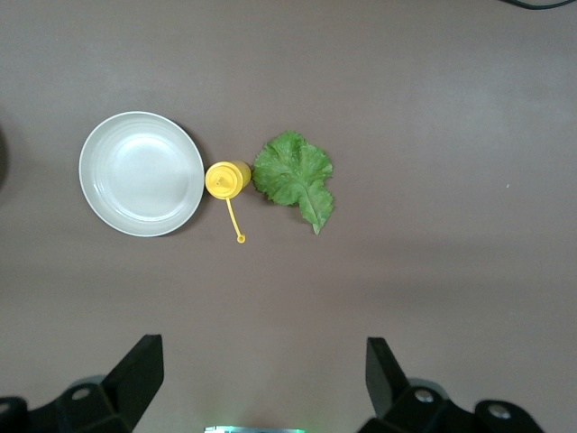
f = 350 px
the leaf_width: 0.142 m
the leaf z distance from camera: 0.567 m
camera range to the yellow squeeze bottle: 0.426 m
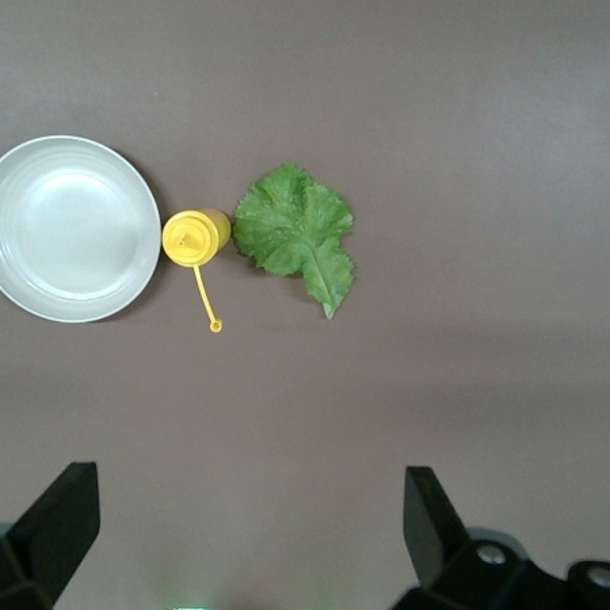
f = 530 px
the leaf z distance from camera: 0.569 m
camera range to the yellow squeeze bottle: 0.428 m
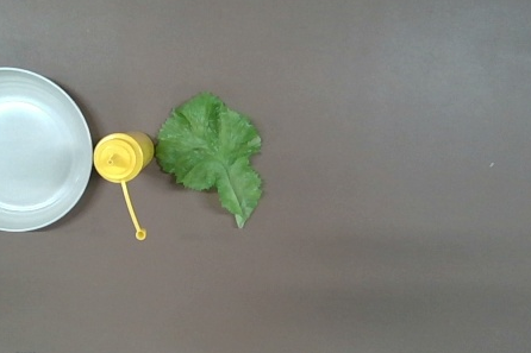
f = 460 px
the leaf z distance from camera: 0.569 m
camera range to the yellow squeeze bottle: 0.430 m
